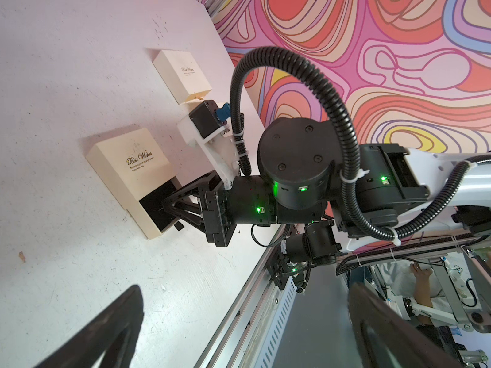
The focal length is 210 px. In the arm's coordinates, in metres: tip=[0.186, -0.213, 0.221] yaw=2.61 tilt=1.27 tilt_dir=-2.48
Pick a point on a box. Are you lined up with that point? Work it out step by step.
Box: pixel (177, 67)
Where the gripper would land if lowered vertically: (84, 320)
Offset right in the picture ≈ -0.008 m (measured in the arm's xy plane; from this camera angle, the point appears right of the landing spot)
Offset up in the picture ≈ 0.397 m
Picture right, in the arm's axes = (cos(yaw), sin(yaw)) = (cos(2.61), sin(2.61)) = (-0.862, 0.507)
Picture up, in the arm's axes = (-sin(yaw), cos(yaw)) = (-0.507, -0.862)
Move = offset right · picture right + offset up · picture up = -0.008 · (-0.862, 0.507) + 0.397 · (-0.507, -0.862) = (-0.194, -0.346) m
Target = tip + move = (0.186, -0.213) + (-0.194, -0.346) = (-0.008, -0.559) m
Distance to move = √((-0.194)² + (-0.346)²) = 0.397 m
Lined up (within 0.02 m)? 0.397 ≥ 0.02, so no
